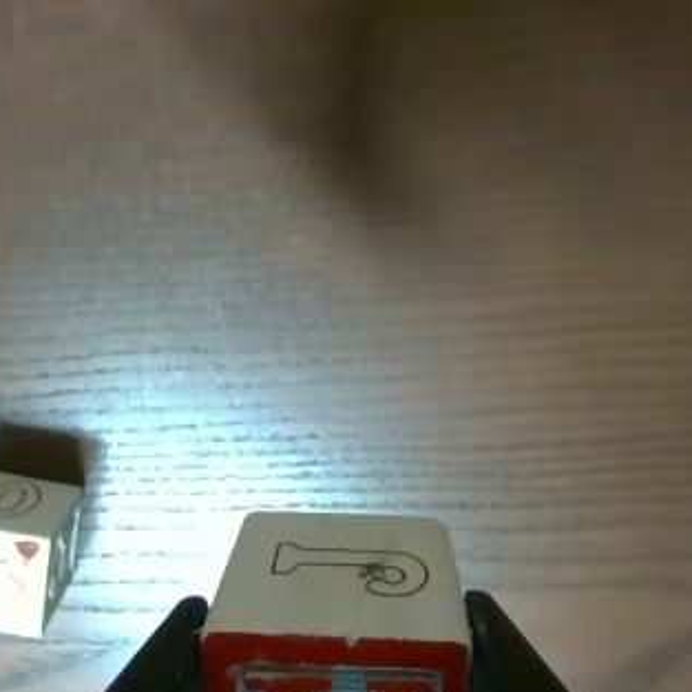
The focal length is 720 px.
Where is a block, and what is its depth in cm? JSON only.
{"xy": [334, 644], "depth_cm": 7.5}
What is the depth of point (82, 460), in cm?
19.8
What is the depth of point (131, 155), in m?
0.174
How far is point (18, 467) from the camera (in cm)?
19.8
